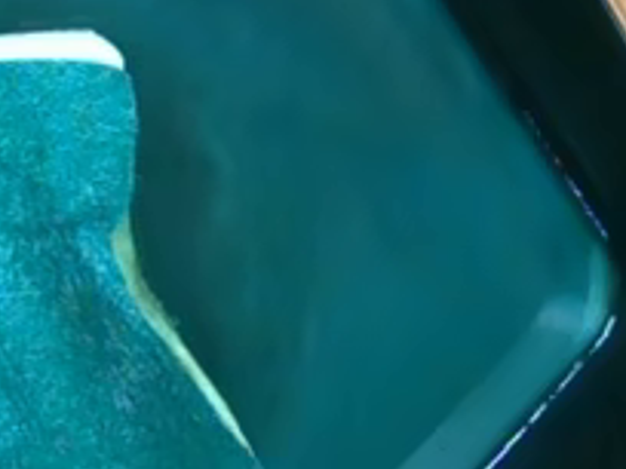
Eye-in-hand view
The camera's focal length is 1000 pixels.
The point at (369, 467) further away than the point at (105, 130)? Yes or no? -> Yes
Please report the distance between the lens and the point at (118, 145). (in centimeters) -> 16.9
i need the depth for the point at (332, 409)
(in centimeters) -> 21.9
distance from camera to the point at (483, 449), in centimeters? -> 23.6
